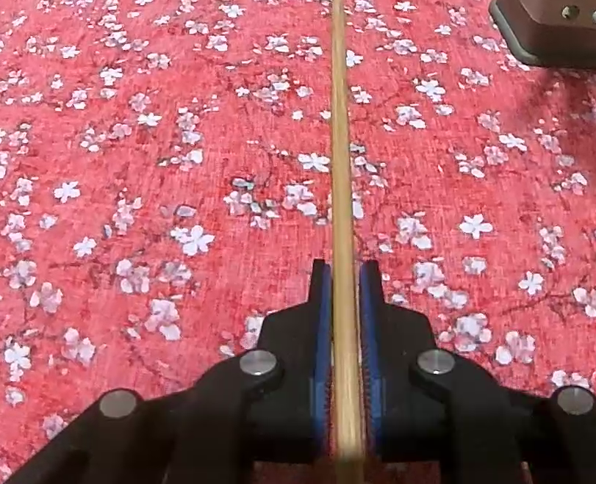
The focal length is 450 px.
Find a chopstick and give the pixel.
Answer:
(340, 143)

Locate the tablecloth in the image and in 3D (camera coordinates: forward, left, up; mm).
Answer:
(52, 128), at (169, 106, 44)

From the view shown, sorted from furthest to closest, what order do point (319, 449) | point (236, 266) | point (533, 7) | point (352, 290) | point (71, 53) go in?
point (71, 53) → point (533, 7) → point (236, 266) → point (352, 290) → point (319, 449)

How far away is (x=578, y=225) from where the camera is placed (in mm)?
137

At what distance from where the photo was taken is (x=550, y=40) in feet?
0.559

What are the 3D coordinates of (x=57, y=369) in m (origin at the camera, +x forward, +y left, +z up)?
(0.120, 0.073, -0.041)

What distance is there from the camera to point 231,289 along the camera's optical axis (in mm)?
132

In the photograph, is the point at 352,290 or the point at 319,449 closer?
the point at 319,449

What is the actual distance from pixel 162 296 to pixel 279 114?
0.082m

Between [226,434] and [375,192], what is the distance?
0.330 feet

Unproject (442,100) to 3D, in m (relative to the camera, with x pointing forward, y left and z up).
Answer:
(0.170, -0.058, 0.057)

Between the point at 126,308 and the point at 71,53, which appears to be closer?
the point at 126,308

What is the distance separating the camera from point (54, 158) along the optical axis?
16.0 cm

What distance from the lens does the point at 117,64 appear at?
0.188m

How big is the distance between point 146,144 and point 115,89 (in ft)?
0.133

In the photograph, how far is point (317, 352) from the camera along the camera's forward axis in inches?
3.48

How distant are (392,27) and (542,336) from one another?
15.5cm

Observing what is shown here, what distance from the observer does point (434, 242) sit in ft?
0.452

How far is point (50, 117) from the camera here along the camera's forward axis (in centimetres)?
17.2
